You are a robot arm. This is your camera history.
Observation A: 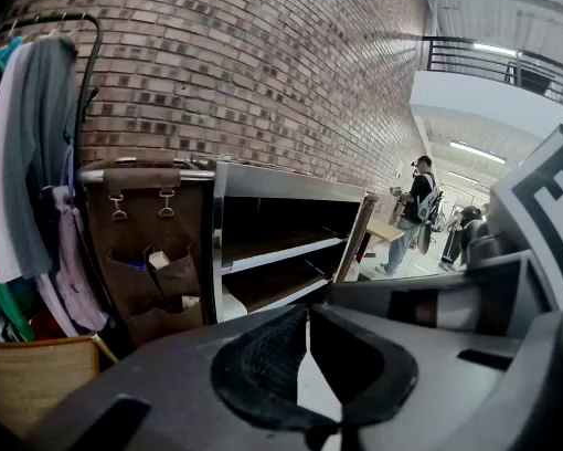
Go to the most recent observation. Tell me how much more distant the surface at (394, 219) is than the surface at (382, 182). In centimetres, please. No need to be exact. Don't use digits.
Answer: ninety-three centimetres
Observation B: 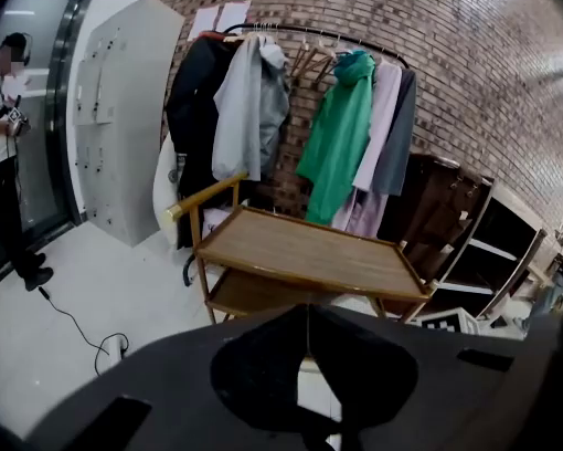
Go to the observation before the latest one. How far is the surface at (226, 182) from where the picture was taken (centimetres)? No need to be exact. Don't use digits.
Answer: thirty-eight centimetres
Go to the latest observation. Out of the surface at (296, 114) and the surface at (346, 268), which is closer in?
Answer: the surface at (346, 268)
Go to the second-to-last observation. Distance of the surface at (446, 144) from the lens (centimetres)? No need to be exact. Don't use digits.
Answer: two hundred seventy-two centimetres
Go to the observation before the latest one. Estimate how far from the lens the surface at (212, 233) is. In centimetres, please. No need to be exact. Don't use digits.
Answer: forty-one centimetres
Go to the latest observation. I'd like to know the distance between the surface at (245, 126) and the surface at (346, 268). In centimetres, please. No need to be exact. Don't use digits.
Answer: sixty-six centimetres
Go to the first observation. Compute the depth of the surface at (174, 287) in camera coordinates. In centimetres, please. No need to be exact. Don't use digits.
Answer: thirty-nine centimetres
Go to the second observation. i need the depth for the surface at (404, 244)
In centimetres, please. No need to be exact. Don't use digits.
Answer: fifty-three centimetres
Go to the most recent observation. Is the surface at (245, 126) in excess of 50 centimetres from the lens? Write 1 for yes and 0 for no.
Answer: 1
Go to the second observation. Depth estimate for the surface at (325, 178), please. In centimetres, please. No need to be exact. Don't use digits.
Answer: sixty-one centimetres
